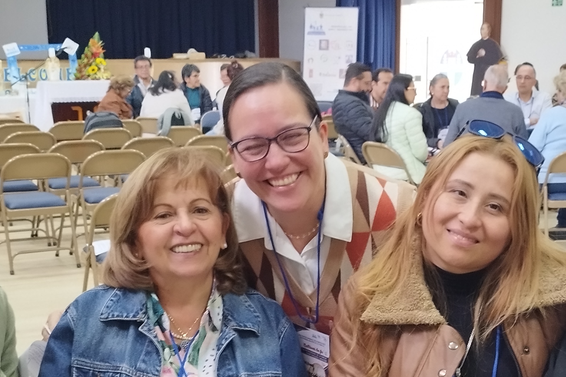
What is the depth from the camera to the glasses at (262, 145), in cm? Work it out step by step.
Edge pixels: (229, 147), (313, 130)
Physical size parallel to the image plane: about 13.9 cm
Size in pixels = sqrt((313 - 229)^2 + (147 - 130)^2) = 86 px
Focal length: about 990 px
Distance = focal length * physical size / size in pixels = 990 * 13.9 / 86 = 160.0 cm
